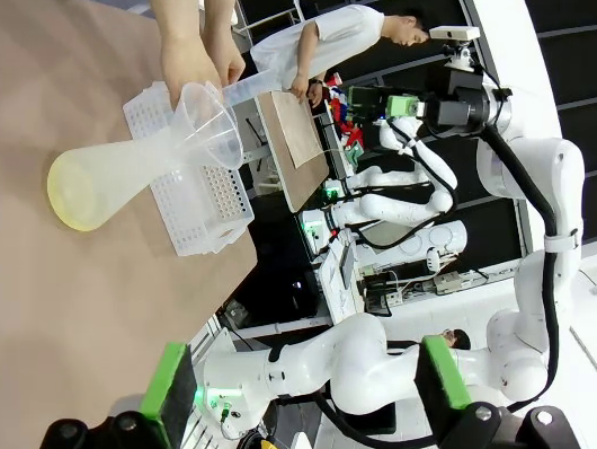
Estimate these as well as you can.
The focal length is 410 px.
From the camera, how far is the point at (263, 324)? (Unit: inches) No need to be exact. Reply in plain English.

From the lens, the point at (263, 324) is about 100 inches away.

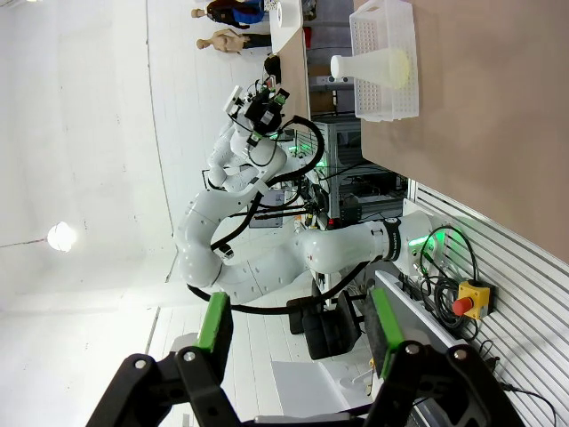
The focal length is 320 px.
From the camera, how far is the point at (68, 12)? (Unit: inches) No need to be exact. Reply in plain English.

From the lens, the point at (68, 12) is about 137 inches away.

